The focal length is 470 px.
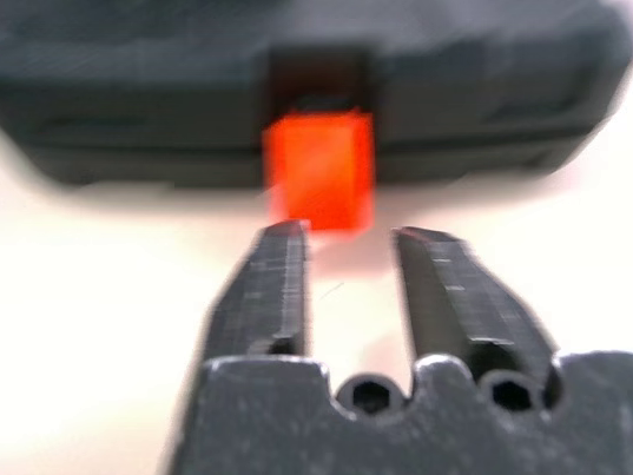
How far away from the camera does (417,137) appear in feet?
0.504

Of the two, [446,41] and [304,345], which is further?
[446,41]

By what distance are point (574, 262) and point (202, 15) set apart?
0.507 feet

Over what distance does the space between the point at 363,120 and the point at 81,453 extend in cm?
12.6

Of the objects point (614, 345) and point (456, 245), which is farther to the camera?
point (614, 345)

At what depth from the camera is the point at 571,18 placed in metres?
0.146

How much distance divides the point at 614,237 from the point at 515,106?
71 millimetres

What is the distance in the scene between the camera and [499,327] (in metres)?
0.068

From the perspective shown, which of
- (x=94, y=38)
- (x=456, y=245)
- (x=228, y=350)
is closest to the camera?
(x=228, y=350)

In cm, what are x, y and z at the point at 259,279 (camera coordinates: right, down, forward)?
(-0.9, 0.7, 7.7)

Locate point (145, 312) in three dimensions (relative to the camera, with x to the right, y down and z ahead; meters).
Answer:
(-0.055, 0.024, 0.152)

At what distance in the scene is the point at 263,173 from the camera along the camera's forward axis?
0.168 m

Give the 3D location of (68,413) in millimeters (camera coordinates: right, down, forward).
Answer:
(-71, 50, 135)

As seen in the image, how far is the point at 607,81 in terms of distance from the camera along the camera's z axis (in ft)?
0.478

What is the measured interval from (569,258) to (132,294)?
156 millimetres

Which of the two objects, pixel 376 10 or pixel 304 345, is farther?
pixel 376 10

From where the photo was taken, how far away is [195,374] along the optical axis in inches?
2.54

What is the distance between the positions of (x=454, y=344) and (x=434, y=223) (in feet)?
0.359

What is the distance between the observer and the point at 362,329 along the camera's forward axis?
0.152m

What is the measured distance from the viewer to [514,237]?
0.175m

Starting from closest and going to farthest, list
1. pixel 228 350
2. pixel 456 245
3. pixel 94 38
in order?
1. pixel 228 350
2. pixel 456 245
3. pixel 94 38

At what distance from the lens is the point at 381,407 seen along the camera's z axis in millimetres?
62
